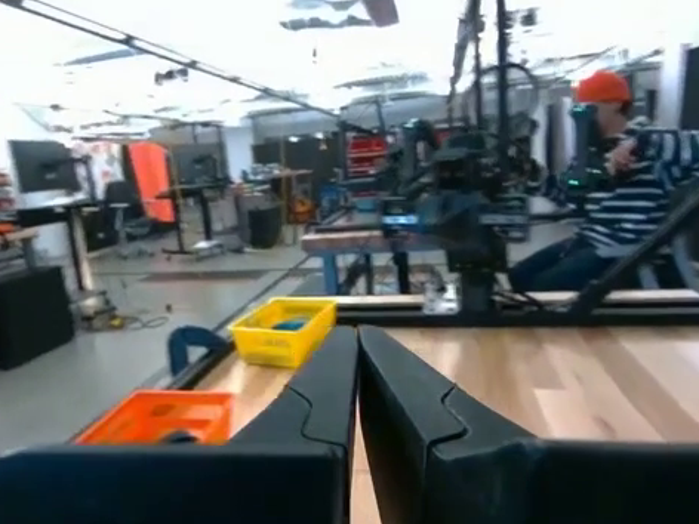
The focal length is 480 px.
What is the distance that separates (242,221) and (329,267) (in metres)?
4.11

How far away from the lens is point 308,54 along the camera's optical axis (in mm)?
4808

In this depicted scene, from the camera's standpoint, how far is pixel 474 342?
0.69 metres

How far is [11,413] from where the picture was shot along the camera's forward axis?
239.4 centimetres

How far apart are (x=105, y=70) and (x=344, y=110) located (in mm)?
2543

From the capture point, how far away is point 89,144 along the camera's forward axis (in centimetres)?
473.2

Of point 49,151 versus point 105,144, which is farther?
point 105,144

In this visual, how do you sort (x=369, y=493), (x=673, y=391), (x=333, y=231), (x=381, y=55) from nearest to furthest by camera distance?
(x=369, y=493) → (x=673, y=391) → (x=333, y=231) → (x=381, y=55)

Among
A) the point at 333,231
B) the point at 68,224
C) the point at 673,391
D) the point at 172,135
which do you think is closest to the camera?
the point at 673,391

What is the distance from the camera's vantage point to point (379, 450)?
83 millimetres

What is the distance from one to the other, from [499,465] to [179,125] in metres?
5.70

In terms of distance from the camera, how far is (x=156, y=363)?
2.96 m

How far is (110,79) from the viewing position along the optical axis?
4869mm

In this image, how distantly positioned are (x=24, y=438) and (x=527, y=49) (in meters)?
4.73

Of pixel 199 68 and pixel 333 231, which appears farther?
pixel 199 68

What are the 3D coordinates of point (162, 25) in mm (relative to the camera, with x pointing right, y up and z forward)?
(-1694, 2134, 4210)

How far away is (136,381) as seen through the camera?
106.22 inches

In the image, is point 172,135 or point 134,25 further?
point 172,135

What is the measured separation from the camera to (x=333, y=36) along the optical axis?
4.70m

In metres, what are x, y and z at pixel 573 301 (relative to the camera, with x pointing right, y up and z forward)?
(0.328, -0.058, 0.727)

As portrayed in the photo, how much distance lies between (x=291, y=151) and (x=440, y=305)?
4814 millimetres

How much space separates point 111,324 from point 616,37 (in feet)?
15.98

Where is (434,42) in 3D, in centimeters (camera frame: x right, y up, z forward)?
(80.0, 209.0, 462.4)
